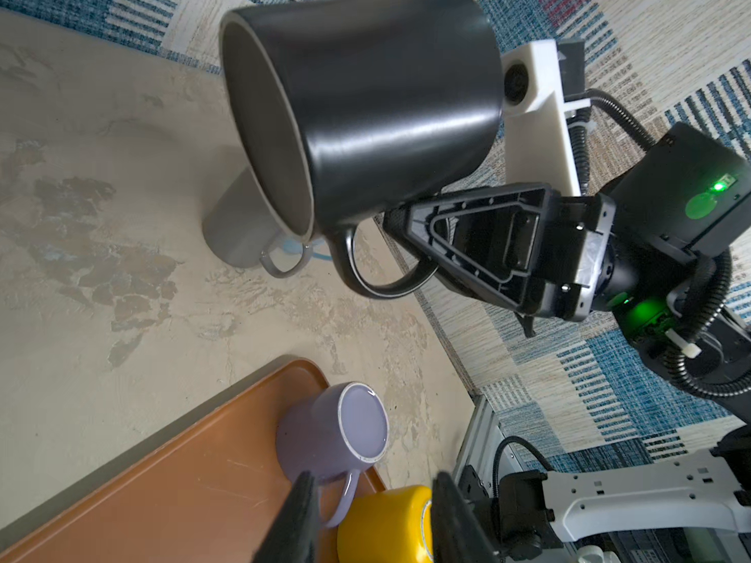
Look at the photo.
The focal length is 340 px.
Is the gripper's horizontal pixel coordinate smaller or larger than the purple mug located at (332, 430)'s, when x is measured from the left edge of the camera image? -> Larger.
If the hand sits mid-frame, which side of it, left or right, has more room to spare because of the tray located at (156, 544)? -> Right.
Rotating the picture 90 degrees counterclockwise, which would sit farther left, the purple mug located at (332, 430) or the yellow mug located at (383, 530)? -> The purple mug.
